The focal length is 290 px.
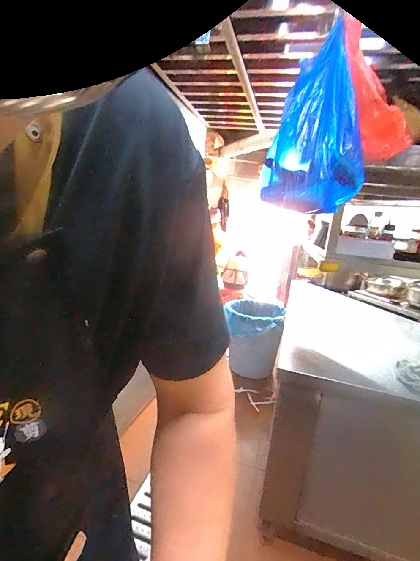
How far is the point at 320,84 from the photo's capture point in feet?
2.326

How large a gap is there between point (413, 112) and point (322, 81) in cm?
22.1

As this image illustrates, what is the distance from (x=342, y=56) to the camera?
68.6 cm

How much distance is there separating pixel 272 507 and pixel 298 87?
57.07 inches

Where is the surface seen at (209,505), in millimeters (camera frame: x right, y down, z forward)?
(0, 212, 273)

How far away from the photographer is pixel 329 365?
1.148 metres

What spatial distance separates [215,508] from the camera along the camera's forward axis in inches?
10.75

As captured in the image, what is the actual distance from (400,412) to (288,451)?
459 millimetres

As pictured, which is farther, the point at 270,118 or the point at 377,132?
the point at 270,118

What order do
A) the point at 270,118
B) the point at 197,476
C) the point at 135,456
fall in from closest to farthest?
the point at 197,476 → the point at 135,456 → the point at 270,118

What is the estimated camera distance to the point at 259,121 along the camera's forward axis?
1.731 meters

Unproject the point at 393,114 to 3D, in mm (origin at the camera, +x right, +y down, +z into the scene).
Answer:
(403, -366, 638)

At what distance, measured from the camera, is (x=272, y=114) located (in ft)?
5.339

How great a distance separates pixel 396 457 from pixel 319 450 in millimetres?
248

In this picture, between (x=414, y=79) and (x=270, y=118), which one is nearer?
(x=414, y=79)

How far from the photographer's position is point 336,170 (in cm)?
64.7

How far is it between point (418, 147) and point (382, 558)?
1281 mm

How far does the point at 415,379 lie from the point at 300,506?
0.630 metres

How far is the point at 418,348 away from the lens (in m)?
2.269

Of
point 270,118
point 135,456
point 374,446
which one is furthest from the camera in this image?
point 270,118

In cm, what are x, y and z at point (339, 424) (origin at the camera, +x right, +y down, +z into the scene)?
(45.6, 50.7, 102.5)

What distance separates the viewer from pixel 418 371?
103.1 cm

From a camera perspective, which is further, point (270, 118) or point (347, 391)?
point (270, 118)
